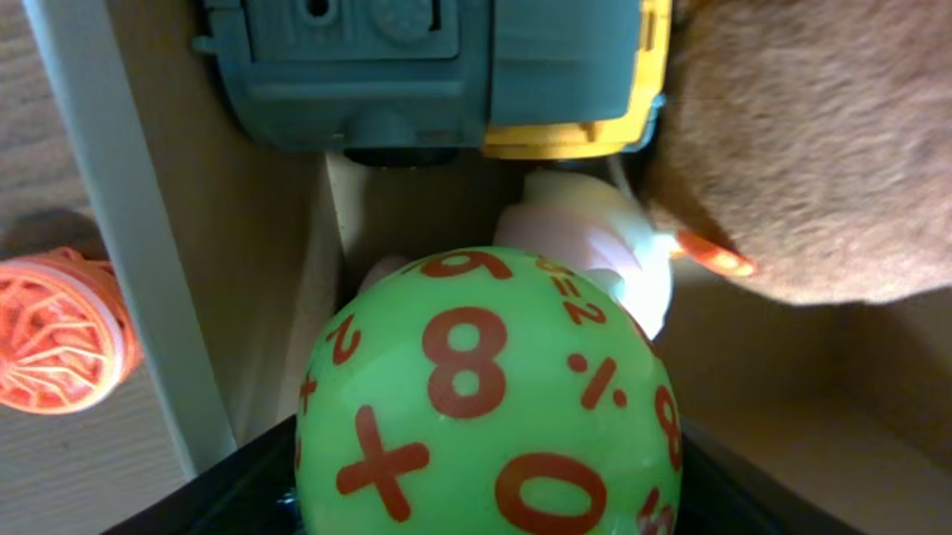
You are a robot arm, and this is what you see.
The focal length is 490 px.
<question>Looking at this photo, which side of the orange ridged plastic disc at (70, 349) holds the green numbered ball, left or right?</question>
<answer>Right</answer>
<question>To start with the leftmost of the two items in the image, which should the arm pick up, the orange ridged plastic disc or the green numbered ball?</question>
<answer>The orange ridged plastic disc</answer>
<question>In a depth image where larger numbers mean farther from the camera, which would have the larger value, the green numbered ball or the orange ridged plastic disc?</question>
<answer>The orange ridged plastic disc</answer>
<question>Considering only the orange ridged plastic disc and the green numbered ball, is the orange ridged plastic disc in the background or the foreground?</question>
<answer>The background</answer>
